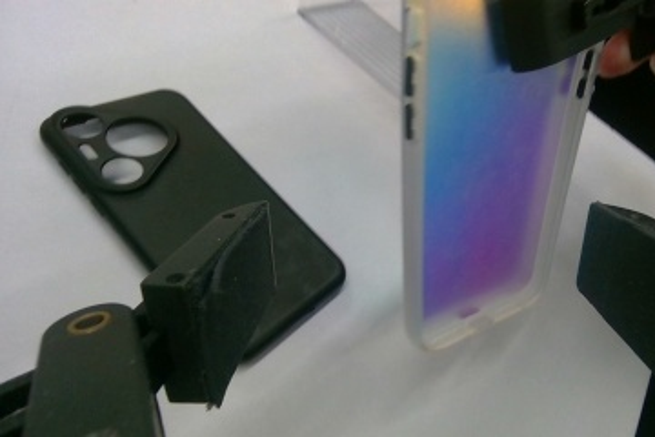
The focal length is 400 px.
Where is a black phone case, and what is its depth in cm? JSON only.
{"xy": [197, 181], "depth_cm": 21.1}
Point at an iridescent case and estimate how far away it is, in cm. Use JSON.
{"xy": [493, 119], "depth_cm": 13.3}
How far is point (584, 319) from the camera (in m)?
0.271
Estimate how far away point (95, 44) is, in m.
0.254
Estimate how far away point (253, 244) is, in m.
0.085
